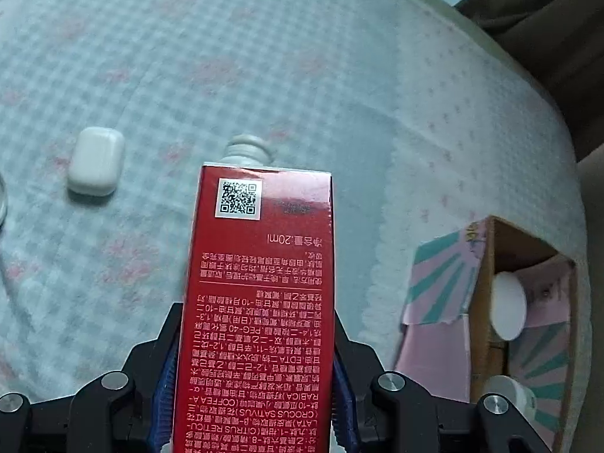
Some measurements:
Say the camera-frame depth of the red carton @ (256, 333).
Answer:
~9cm
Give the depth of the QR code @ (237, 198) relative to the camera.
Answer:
~10cm
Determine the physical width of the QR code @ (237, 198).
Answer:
~1cm
